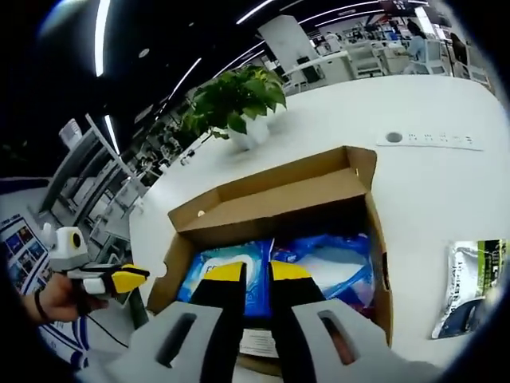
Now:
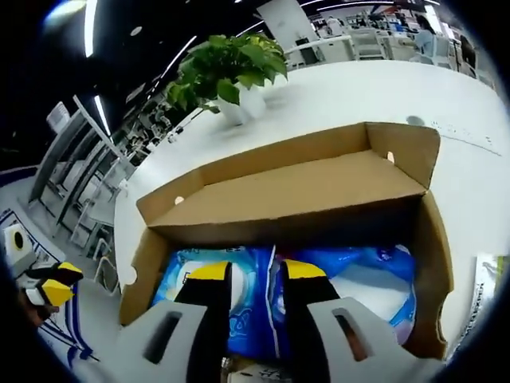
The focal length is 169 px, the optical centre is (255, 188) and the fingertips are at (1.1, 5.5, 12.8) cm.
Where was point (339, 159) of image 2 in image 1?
[323, 176]
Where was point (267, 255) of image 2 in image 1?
[269, 245]
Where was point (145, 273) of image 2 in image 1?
[173, 269]
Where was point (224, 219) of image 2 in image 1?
[239, 222]
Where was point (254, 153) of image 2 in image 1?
[259, 176]
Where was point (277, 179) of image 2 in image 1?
[276, 195]
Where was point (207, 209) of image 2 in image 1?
[225, 215]
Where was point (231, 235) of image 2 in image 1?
[244, 234]
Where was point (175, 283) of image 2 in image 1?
[198, 278]
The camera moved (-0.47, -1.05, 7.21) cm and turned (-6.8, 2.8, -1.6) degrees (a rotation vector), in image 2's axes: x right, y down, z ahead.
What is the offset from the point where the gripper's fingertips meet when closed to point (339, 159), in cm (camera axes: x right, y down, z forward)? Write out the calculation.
Same point in image 1: (323, 176)
Lens distortion: too large to triangulate
Depth ≈ 18.9 cm
Right of the camera ≈ 10.5 cm
Down from the camera ≈ -3.6 cm
From the fingertips = (right, down, depth) - fingertips = (10.5, -3.6, 18.9) - (1.1, 5.5, 12.8) = (9.4, -9.1, 6.1) cm
Would the fingertips close on that exact spot? no
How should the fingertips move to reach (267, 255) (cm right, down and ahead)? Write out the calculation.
Same point in image 1: (269, 245)
Lens distortion: small
With the camera's turn undone = (269, 245) rotated by (6.8, -2.8, 1.6) degrees = (259, 224)
Parallax in y = 224 - 255 = -31 px
Pixels from centre = 224 - 188 = 36 px
Depth = (focal length * move down - pixels from centre * move ahead) / parallax = (169 * (-1.05) - 36 * 7.21) / (-31) = (-177.45 - 259.56) / (-31) = -437.01 / (-31) = 14.1 cm
Right of the camera ≈ 1.1 cm
Down from the camera ≈ 5.9 cm
From the fingertips = (right, down, depth) - fingertips = (1.1, 5.9, 14.1) - (1.1, 5.5, 12.8) = (0.0, 0.4, 1.3) cm
Would the fingertips close on that exact spot? maybe
